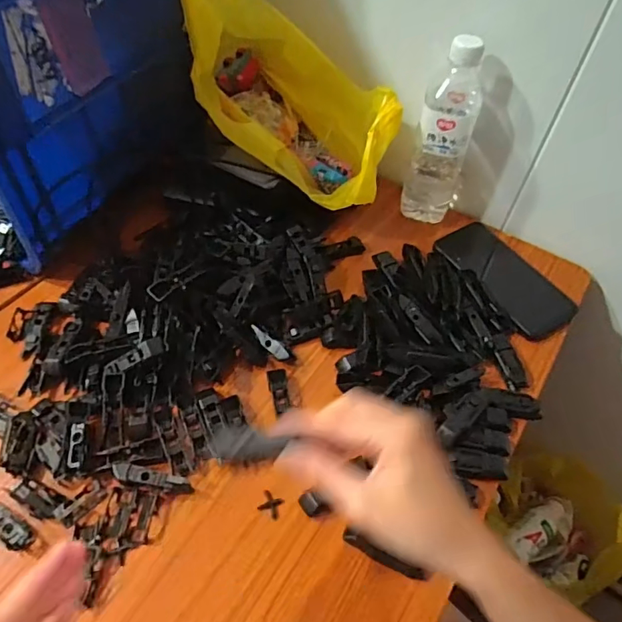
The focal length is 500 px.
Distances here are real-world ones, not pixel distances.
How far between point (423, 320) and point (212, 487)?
255mm

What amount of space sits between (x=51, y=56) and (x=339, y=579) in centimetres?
51.7

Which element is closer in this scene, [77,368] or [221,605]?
[221,605]

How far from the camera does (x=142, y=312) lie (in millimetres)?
487

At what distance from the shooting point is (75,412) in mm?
433

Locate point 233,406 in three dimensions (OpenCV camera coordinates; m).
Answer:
(-0.071, 0.089, 0.464)

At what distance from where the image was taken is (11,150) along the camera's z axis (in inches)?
17.54

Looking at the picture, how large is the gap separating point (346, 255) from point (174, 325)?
0.23 meters

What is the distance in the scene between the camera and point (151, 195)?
0.63 meters

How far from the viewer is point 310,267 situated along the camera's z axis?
549mm

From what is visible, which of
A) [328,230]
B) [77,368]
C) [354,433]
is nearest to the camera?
[354,433]

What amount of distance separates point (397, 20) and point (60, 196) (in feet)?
1.34

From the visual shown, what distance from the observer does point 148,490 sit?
41.9 centimetres

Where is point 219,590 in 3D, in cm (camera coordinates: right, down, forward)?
(-6.9, 21.1, 37.8)

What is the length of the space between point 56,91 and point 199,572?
17.66 inches

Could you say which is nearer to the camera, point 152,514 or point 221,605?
point 221,605

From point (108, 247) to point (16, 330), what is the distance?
5.22 inches

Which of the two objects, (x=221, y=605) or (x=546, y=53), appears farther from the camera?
(x=546, y=53)

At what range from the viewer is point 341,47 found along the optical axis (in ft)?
2.10

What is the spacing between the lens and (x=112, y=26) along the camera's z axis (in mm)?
506

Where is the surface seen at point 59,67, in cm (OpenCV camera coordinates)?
(-23.7, -22.9, 47.3)

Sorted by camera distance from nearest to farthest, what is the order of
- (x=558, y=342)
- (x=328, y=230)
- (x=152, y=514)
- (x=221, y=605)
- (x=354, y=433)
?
(x=354, y=433) < (x=221, y=605) < (x=152, y=514) < (x=558, y=342) < (x=328, y=230)

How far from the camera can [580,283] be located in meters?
0.60
